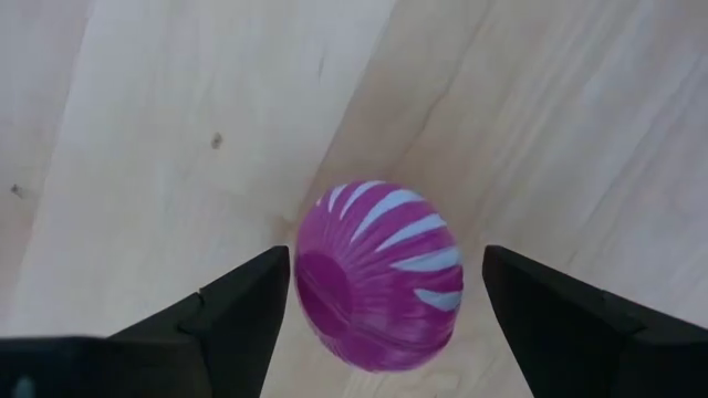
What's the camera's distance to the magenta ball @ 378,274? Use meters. Looks like 0.091 meters.
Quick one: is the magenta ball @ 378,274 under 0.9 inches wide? No
